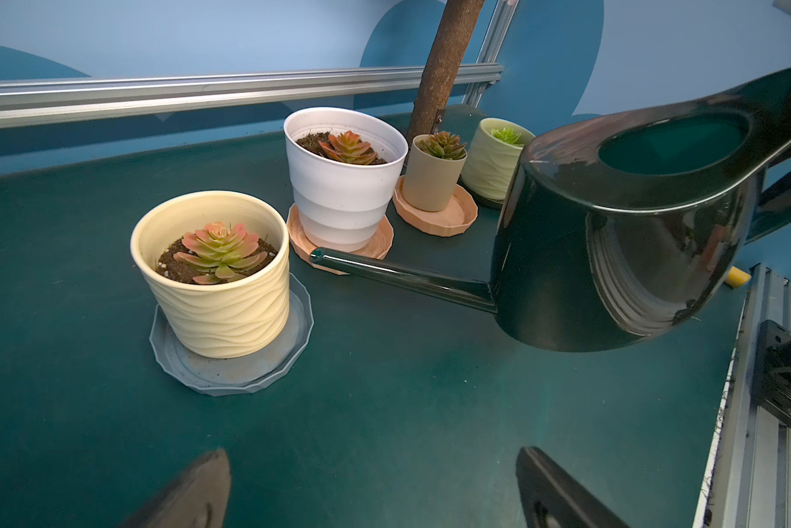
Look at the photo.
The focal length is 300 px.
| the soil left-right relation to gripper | left |
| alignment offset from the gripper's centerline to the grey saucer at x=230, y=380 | left by 12.0 cm, down by 9.5 cm |
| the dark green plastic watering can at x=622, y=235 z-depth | 15.5 cm |
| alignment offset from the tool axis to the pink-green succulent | left by 11.9 cm, up by 0.3 cm |
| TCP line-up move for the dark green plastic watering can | right by 12.9 cm, up by 3.7 cm |
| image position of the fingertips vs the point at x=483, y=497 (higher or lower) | higher |
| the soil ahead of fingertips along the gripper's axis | 14.2 cm |
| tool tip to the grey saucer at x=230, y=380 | 19.7 cm |
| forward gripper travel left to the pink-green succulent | 15.3 cm |
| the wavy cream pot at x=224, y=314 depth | 21.4 cm |
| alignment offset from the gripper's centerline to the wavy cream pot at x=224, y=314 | left by 10.8 cm, down by 3.0 cm |
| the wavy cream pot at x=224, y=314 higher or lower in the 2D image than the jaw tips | higher |
